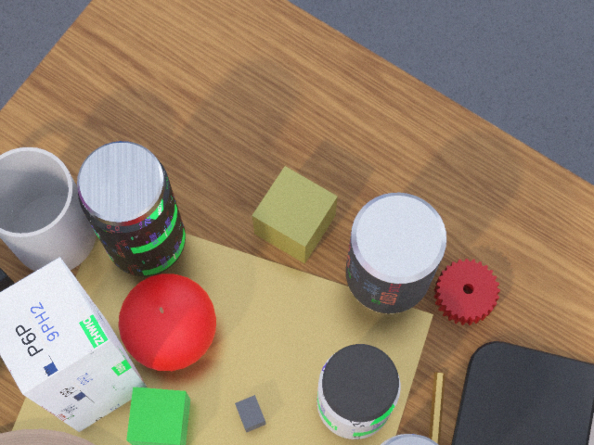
width of the can near [394, 252] in scene	7cm
required jaw opening for the block near [294, 214]	6cm
farthest of the box near [63, 348] and the block near [294, 214]	The block
